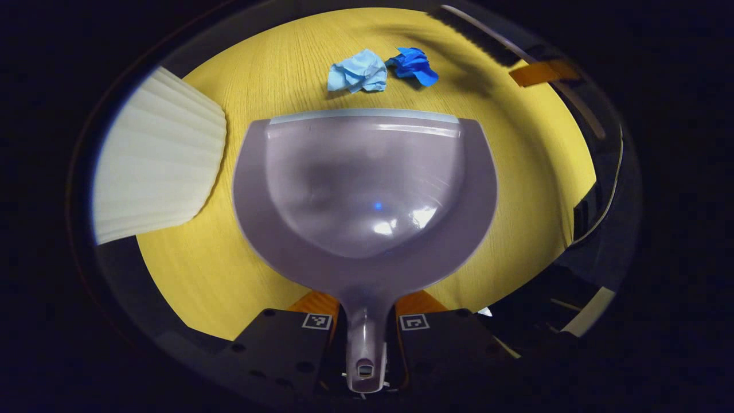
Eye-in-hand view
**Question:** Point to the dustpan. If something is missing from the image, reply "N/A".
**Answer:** (364,189)

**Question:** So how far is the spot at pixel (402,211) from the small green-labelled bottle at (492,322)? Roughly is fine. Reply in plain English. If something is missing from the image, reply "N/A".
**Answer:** N/A

